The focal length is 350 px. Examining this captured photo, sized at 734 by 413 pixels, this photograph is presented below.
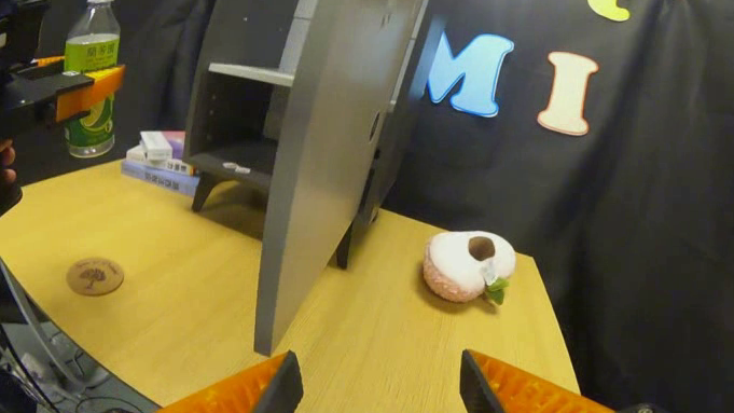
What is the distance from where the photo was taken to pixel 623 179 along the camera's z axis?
2.477ft

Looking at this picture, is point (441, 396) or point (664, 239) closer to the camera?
point (441, 396)

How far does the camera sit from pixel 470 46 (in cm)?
84.4

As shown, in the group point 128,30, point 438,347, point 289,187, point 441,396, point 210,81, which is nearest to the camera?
point 289,187

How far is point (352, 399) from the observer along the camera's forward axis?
0.328 m

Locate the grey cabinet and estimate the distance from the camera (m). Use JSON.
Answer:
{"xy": [250, 77], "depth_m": 0.517}

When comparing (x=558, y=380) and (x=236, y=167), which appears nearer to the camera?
(x=558, y=380)

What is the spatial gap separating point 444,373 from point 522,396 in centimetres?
34.4

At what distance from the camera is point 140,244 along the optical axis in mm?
484

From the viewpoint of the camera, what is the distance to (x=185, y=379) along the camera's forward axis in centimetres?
29.0

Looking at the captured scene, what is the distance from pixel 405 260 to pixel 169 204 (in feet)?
1.649

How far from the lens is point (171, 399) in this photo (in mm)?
257

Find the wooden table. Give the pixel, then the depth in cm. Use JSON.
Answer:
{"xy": [379, 389], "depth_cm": 34.8}

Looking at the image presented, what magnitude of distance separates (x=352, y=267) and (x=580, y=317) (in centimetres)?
67.6

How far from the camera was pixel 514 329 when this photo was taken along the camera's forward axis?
0.504 meters

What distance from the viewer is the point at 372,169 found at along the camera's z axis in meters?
0.520

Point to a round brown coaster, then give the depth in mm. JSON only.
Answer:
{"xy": [95, 276], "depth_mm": 371}

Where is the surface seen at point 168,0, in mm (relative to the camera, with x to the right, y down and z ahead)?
(-662, -760, 794)

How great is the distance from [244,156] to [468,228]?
66.4cm

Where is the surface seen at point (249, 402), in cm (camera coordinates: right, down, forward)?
(-4.3, 7.9, 9.9)
